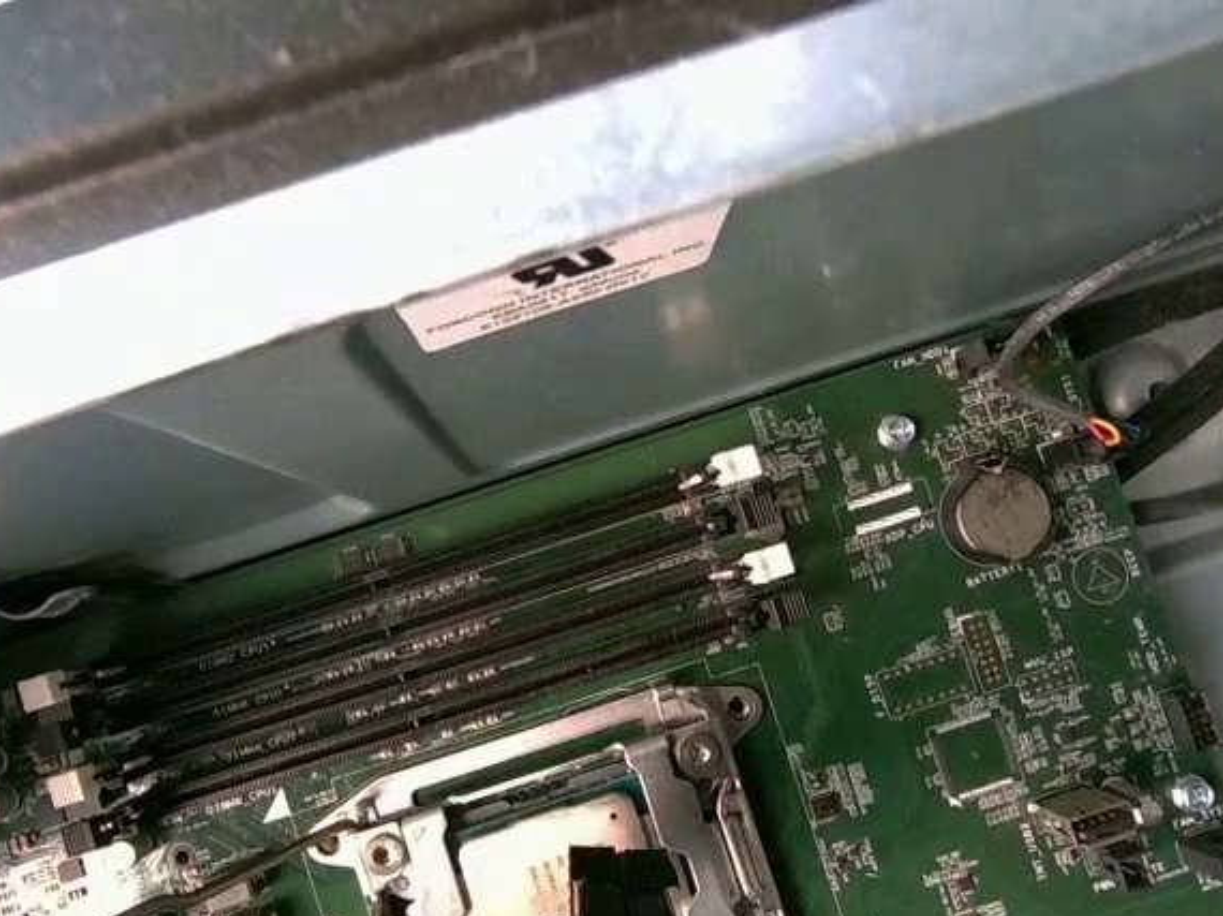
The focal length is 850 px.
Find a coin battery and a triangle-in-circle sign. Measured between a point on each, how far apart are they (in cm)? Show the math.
Coin battery: pixel (988, 509), depth ≈ 18.0 cm
Triangle-in-circle sign: pixel (1103, 578), depth ≈ 18.5 cm
Offset across the image ≈ 3.2 cm
Depth offset = 18.5 − 18.0 = 0.5 cm
Total distance = √(offset across the image² + depth offset²) = √(3.2² + 0.5²) = 3.2 cm
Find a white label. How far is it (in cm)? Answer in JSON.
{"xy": [561, 275], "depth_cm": 7.7}
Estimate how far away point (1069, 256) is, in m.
0.152
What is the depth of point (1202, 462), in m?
0.202
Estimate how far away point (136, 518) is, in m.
0.138
